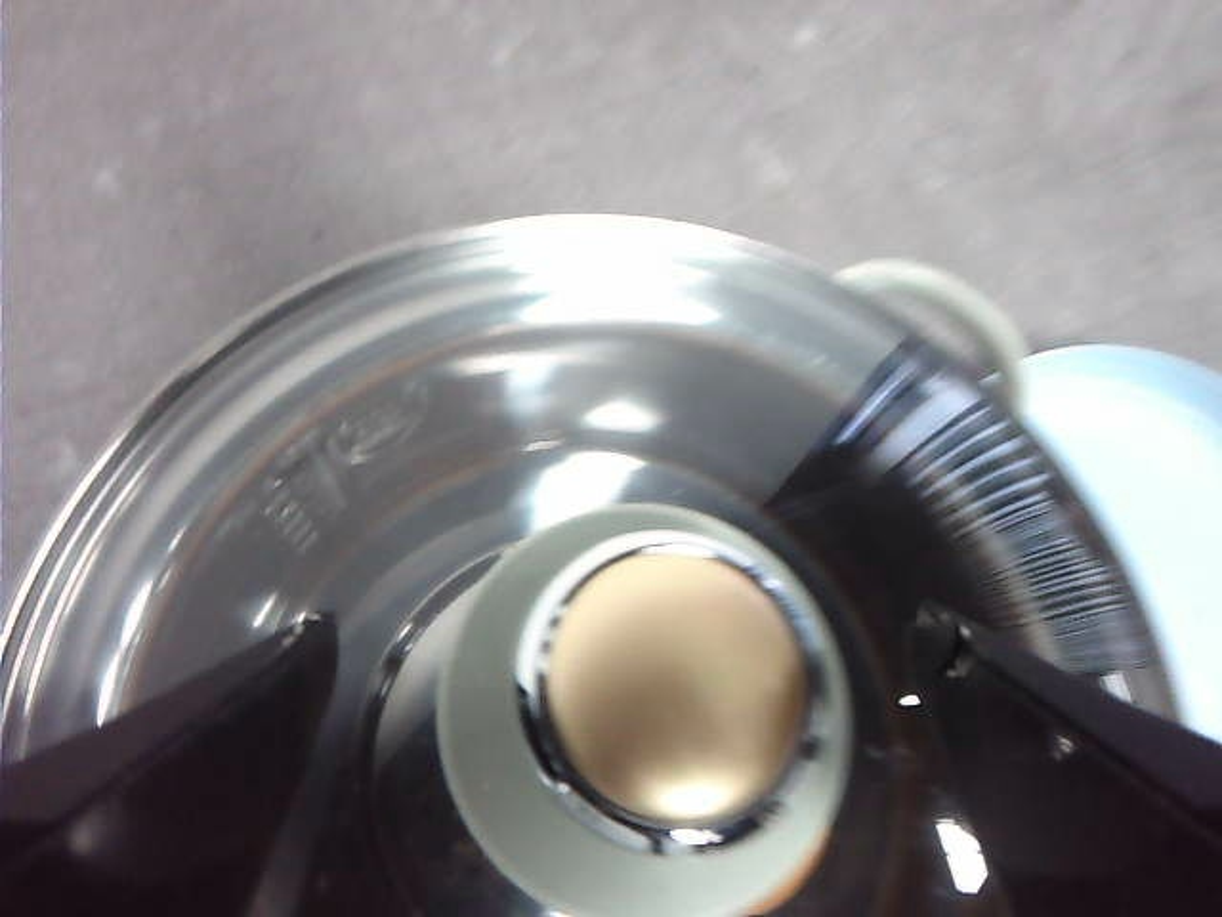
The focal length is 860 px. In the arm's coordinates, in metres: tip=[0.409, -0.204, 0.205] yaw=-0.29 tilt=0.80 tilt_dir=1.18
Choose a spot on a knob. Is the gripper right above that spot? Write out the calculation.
Knob: pixel (671, 698)
Where the gripper would land: (624, 635)
Gap right in the picture ≈ 0.007 m
Gap up in the picture ≈ -0.009 m
Picture right, in the arm's axes = (cos(yaw), sin(yaw)) = (cos(-0.29), sin(-0.29)) = (0.958, -0.286)
Picture up, in the arm's axes = (-sin(yaw), cos(yaw)) = (0.286, 0.958)
Move = gap right × picture right + gap up × picture up = 0.007 × (0.958, -0.286) + (-0.009) × (0.286, 0.958) = (0.004, -0.011) m
Goal = tip + move = (0.409, -0.204) + (0.004, -0.011) = (0.413, -0.215) m
Length of the move = √(0.004² + (-0.011)²) = 0.012 m
Lined up (within 0.02 m)? 0.012 < 0.02, so yes
